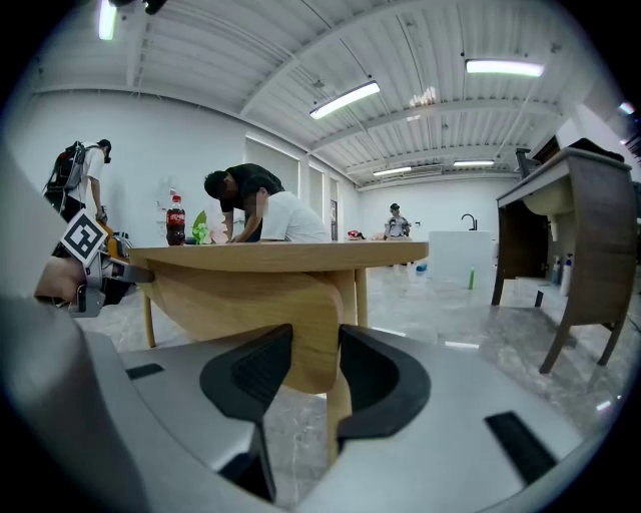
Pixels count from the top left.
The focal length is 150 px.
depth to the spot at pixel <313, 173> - 4.06 m.
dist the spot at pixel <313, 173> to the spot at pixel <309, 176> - 0.22 m.
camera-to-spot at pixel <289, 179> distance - 3.38 m.
